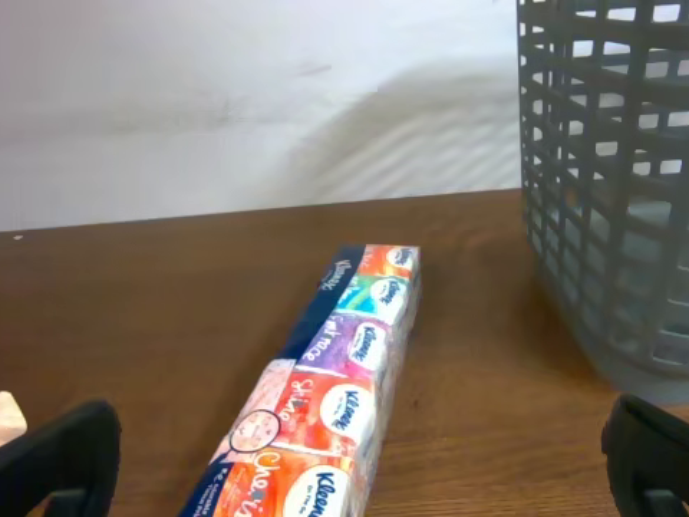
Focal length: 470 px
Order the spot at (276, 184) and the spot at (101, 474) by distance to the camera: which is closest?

spot at (101, 474)

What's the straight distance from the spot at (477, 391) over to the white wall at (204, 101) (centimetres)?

45.1

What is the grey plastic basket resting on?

The grey basket is resting on the brown wooden surface.

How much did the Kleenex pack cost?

Can't tell from the photo.

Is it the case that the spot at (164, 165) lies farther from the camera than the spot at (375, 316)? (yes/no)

yes

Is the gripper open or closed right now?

It's open.

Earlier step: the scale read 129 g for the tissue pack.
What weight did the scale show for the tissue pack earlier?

The scale showed 129 g for the tissue pack.

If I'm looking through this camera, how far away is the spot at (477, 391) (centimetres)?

31.6

